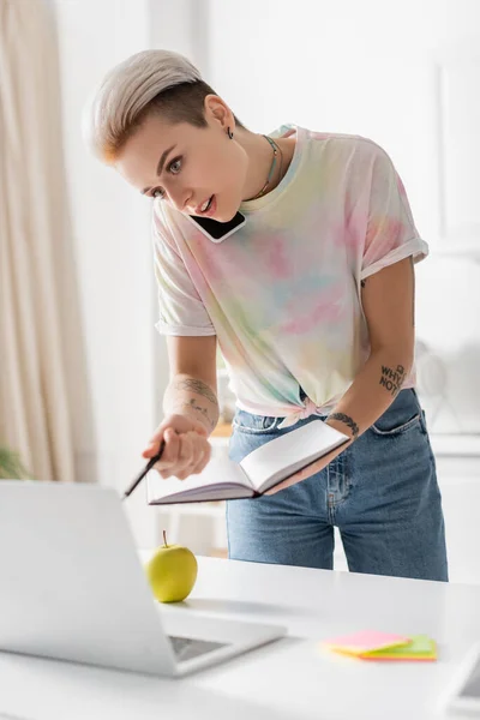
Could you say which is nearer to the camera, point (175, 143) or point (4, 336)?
point (175, 143)

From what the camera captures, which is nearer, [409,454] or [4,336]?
[409,454]

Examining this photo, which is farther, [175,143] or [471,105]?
[471,105]

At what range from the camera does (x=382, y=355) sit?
1.58m

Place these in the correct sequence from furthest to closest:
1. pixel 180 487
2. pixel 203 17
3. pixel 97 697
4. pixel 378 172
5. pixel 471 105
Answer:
pixel 203 17 → pixel 471 105 → pixel 378 172 → pixel 180 487 → pixel 97 697

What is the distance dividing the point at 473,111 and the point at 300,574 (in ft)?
7.04

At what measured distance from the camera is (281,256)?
5.38 feet

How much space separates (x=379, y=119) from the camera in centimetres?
343

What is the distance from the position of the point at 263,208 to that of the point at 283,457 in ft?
1.59

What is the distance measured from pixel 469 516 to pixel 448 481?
0.41 ft

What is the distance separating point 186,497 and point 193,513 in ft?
7.52

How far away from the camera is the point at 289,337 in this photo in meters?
1.64

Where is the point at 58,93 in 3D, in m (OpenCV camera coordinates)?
(-0.69, -1.02, 3.79)

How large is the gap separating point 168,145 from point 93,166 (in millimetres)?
2401

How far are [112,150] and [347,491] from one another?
663 mm

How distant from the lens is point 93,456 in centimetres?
377

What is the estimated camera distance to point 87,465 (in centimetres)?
378

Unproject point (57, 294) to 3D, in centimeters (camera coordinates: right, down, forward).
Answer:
(-69, -25, 377)

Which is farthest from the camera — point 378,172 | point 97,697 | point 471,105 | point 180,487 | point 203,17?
point 203,17

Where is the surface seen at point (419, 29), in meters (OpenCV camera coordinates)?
(0.61, -1.12, 3.36)

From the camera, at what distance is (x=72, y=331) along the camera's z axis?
150 inches

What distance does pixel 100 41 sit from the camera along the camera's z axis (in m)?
3.67

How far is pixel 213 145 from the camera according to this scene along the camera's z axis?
1481mm
